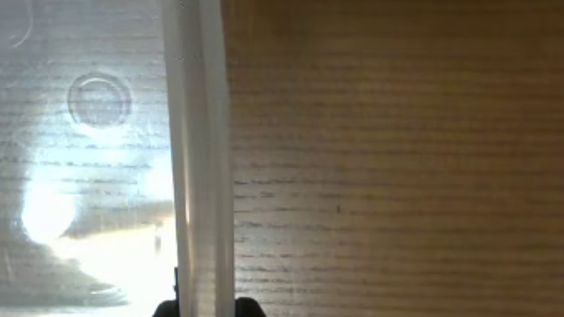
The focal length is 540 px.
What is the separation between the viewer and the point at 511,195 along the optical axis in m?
0.18

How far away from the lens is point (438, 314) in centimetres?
19.9

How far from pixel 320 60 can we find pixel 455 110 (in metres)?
0.04

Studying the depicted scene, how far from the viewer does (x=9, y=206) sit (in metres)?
0.17

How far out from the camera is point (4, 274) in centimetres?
18.0

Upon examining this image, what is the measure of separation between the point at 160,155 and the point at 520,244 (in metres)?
0.12

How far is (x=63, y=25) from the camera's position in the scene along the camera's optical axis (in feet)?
0.50

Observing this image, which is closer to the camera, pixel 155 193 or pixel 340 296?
pixel 155 193

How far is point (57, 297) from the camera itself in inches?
7.29

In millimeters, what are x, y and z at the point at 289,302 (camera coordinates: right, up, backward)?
(2, -51, -193)

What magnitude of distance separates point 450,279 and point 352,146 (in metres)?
0.06

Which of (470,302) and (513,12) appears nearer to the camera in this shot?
(513,12)

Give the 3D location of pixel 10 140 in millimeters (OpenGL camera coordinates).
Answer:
(-88, 6, -163)

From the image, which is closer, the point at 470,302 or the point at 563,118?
the point at 563,118

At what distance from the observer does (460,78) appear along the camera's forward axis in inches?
6.68

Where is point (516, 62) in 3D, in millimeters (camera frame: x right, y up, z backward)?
(68, 29, -169)

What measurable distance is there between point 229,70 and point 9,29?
6.8cm

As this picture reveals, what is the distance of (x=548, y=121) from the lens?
0.580 ft

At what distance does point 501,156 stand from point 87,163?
0.13 metres

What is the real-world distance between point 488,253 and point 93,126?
13.7 centimetres

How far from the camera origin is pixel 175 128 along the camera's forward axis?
0.17m
